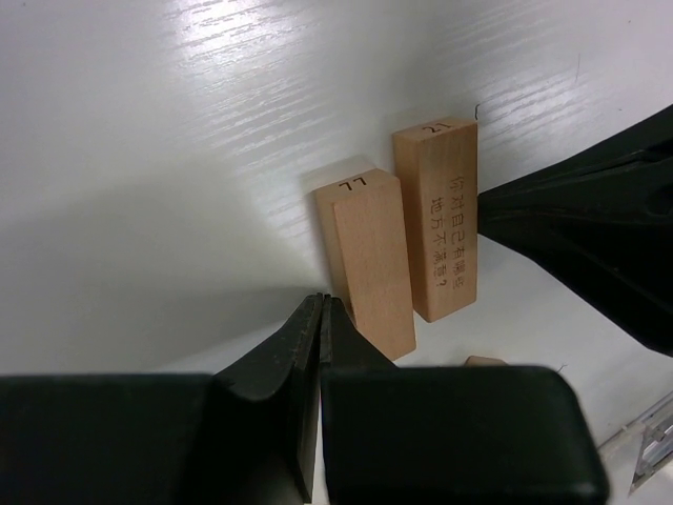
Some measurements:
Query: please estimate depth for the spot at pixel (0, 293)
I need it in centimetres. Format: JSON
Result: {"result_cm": 10.7}
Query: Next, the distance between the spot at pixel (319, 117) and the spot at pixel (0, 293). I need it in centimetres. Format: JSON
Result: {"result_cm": 9.9}
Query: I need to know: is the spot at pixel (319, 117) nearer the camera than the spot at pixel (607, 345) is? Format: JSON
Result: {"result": true}
